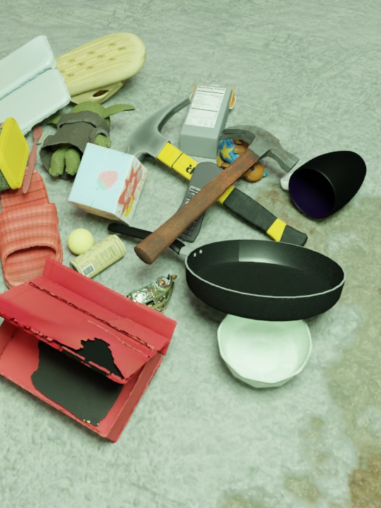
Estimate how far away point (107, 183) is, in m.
0.942
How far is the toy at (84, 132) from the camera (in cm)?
107.2
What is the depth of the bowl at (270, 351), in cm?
83.7
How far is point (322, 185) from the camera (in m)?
0.934
